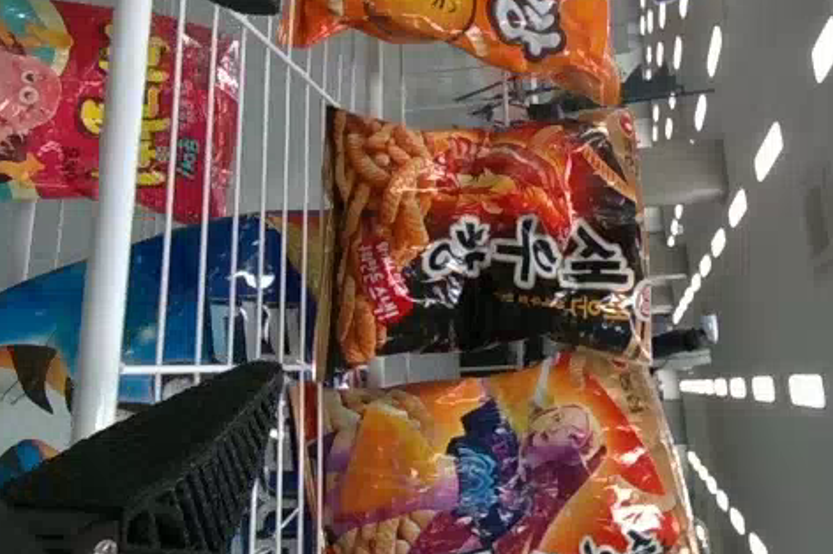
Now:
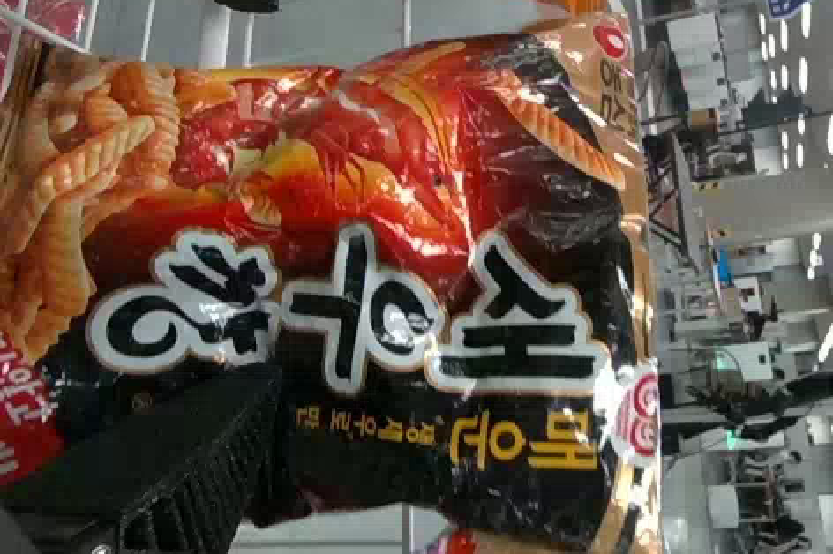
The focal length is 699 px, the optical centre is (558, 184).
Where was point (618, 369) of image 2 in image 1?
[636, 281]
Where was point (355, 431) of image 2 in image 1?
[530, 303]
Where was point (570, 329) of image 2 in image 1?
[618, 263]
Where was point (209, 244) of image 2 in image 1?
[470, 221]
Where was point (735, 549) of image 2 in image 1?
hidden
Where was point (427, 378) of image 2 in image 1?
[559, 282]
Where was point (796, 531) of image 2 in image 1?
hidden
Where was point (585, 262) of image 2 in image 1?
[620, 234]
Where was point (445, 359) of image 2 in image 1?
[565, 274]
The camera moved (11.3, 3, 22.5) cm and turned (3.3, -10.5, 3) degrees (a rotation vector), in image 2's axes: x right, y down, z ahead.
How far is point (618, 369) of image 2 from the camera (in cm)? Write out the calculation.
Same point in image 1: (636, 281)
Lens distortion: small
With the camera's turn undone = (636, 281) rotated by (-3.3, 10.5, -3) degrees = (778, 319)
Disparity in x = 778 − 618 = 160 px
Pixels from centre = 778 − 558 = 220 px
Depth = (focal length × move right − pixels from centre × move ahead) / disparity = (699 × 11.3 − 220 × 22.5) / 160 = (7898.7 − 4950) / 160 = 2948.7 / 160 = 18.4 cm
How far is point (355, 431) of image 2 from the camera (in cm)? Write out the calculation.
Same point in image 1: (530, 303)
Lens distortion: small
With the camera's turn undone = (530, 303) rotated by (-3.3, 10.5, -3) degrees = (667, 344)
Disparity in x = 667 − 355 = 312 px
Pixels from centre = 667 − 558 = 109 px
Depth = (focal length × move right − pixels from centre × move ahead) / disparity = (699 × 11.3 − 109 × 22.5) / 312 = (7898.7 − 2452.5) / 312 = 5446.2 / 312 = 17.5 cm
